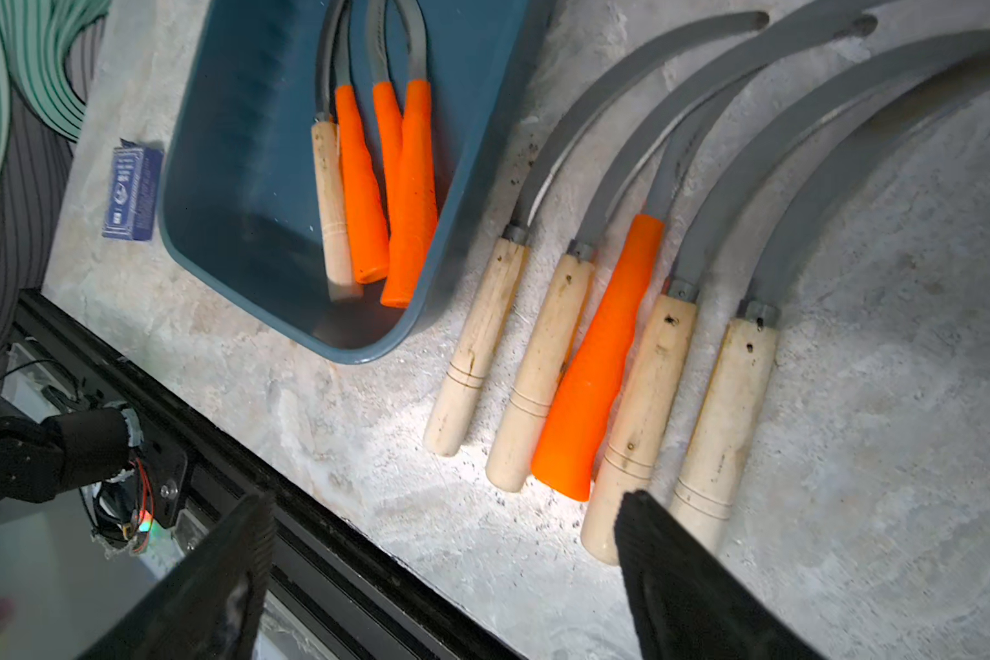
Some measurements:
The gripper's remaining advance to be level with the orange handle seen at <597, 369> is 0.121 meters.
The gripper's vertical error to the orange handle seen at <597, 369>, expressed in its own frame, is 0.058 meters down.
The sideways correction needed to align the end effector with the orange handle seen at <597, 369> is 0.083 meters right.
